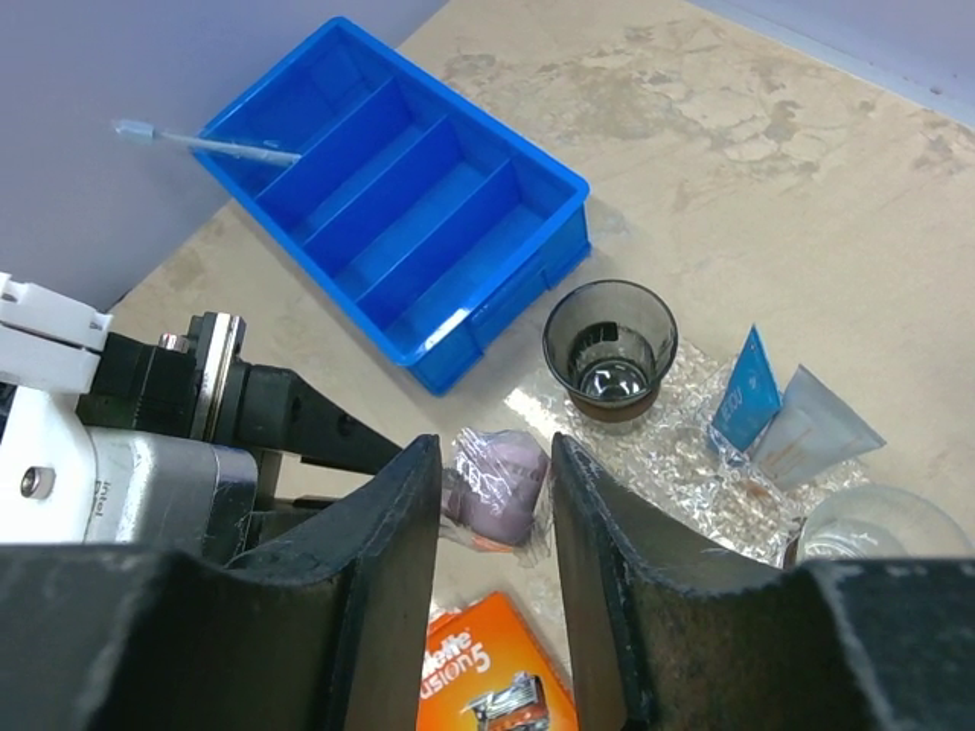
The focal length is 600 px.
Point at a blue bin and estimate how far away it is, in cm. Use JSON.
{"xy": [424, 213], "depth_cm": 57.1}
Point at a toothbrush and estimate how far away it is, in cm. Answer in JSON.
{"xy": [133, 130], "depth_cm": 52.4}
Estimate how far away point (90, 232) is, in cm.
58.9
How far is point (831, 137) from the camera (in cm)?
51.4
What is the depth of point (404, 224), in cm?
57.1
